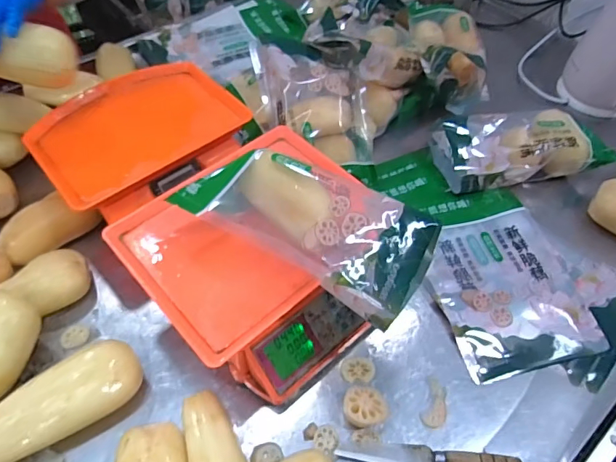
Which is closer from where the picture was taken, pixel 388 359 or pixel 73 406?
pixel 73 406

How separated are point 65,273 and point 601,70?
0.922 metres

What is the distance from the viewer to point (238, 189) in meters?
0.562

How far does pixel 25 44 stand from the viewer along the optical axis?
571 millimetres

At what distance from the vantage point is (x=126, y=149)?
65.5cm

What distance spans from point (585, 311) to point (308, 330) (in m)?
0.383

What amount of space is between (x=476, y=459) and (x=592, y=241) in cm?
41.4

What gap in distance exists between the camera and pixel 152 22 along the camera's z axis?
109.0 cm

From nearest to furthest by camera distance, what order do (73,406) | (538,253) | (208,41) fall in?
(73,406), (538,253), (208,41)

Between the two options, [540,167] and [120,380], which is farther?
[540,167]

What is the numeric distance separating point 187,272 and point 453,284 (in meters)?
0.365

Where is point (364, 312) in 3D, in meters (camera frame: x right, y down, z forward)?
(0.059, 0.086, 0.480)

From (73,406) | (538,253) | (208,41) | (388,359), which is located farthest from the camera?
(208,41)

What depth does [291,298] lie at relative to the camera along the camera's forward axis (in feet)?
1.702

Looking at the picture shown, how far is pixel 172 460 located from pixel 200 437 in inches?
1.40

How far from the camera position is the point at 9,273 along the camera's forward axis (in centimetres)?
62.7

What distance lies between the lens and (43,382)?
0.503 metres

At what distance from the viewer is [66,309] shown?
2.036ft

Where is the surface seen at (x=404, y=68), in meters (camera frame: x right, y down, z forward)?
(0.163, -0.274, 0.762)

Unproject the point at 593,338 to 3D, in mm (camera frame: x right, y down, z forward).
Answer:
(378, 142, 604)

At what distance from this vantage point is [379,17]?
2.865 feet

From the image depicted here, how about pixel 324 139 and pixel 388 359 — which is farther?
pixel 324 139

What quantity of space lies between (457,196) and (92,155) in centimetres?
54.8
